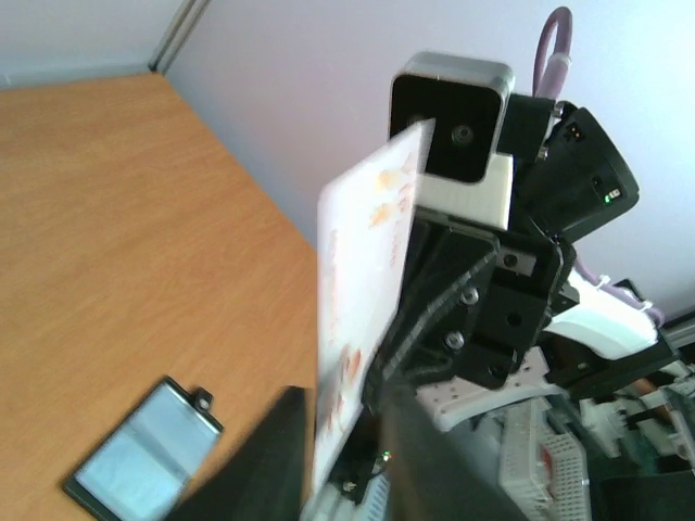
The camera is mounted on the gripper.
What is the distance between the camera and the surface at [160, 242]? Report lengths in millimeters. 634 mm
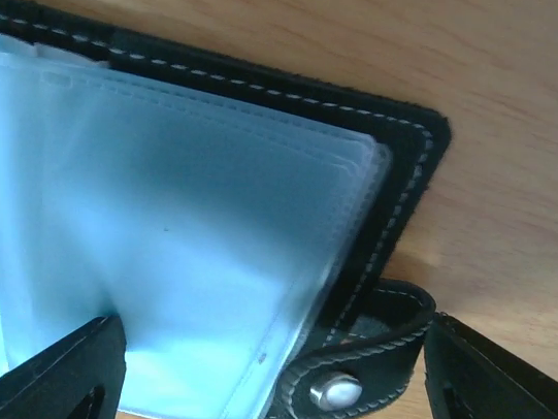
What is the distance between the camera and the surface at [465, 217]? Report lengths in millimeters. 84 mm
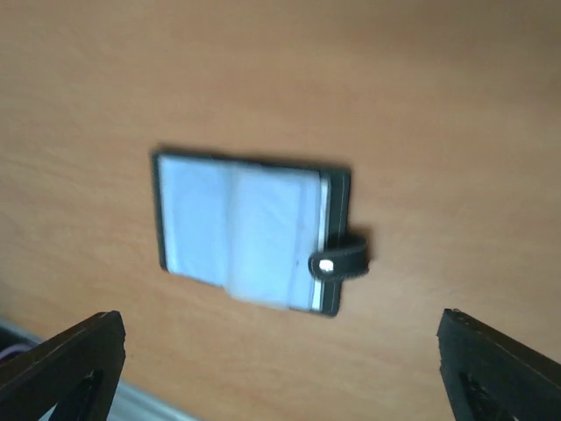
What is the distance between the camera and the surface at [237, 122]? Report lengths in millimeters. 244 mm
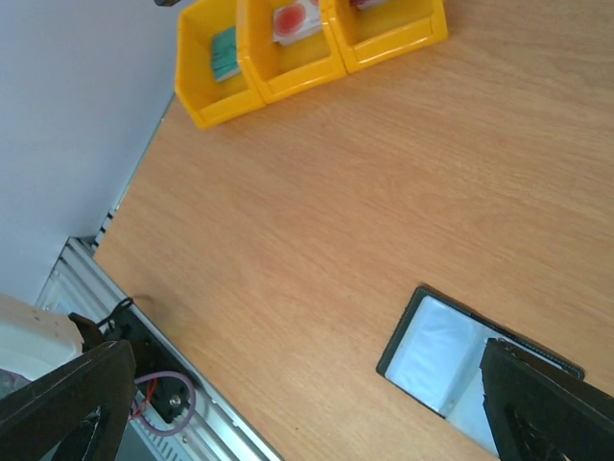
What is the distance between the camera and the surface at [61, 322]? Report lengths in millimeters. 420 mm
